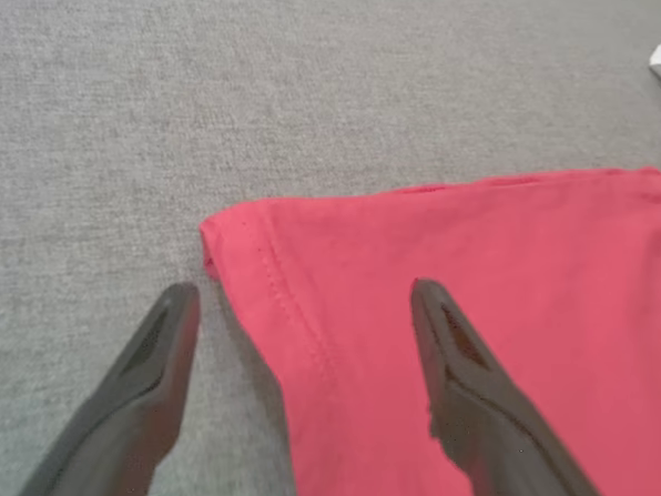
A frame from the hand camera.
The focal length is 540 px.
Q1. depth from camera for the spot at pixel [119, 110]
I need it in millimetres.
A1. 164 mm.

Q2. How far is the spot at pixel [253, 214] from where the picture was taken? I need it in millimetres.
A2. 154 mm.

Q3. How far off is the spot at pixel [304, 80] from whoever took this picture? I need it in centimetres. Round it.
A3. 20 cm.

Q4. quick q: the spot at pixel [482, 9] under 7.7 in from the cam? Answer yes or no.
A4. No.

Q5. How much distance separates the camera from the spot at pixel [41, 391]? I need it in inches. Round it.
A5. 5 in.

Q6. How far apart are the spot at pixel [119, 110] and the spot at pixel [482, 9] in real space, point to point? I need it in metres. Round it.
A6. 0.20 m.

